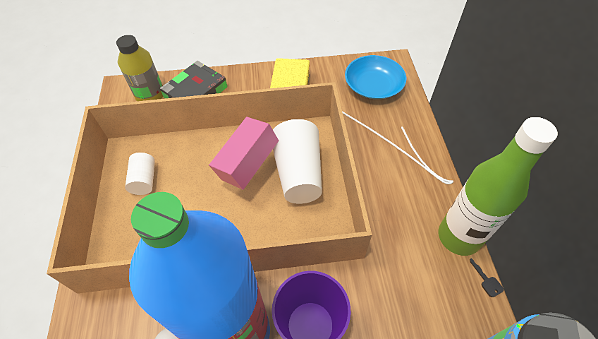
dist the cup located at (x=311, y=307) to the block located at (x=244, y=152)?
Around 216mm.

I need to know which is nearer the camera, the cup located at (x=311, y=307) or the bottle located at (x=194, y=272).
The bottle.

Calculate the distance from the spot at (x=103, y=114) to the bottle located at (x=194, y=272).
Around 450mm.

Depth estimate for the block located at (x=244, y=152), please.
Around 533mm.

